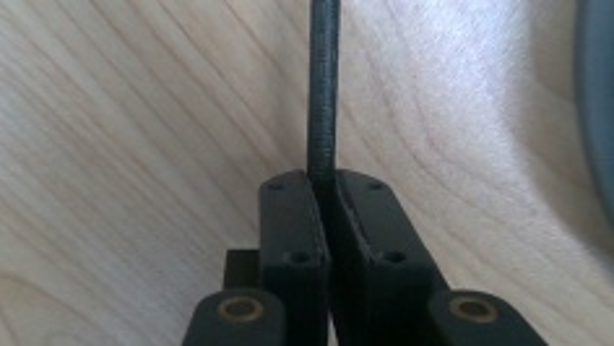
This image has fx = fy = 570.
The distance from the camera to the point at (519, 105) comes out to 0.118 metres.
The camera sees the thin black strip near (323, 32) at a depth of 0.109 metres.
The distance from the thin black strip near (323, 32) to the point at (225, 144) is 0.031 metres.
